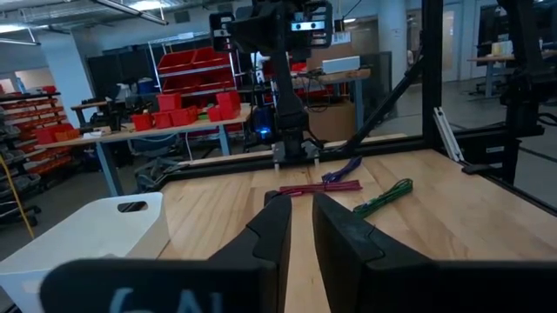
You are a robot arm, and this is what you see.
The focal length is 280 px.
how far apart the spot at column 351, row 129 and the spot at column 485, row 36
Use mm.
3750 millimetres
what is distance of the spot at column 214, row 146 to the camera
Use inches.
143.2 inches
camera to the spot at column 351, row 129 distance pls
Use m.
2.397 metres
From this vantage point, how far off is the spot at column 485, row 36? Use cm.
443.3 centimetres
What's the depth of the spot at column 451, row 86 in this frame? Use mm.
4770 millimetres
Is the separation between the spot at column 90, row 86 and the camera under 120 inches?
No
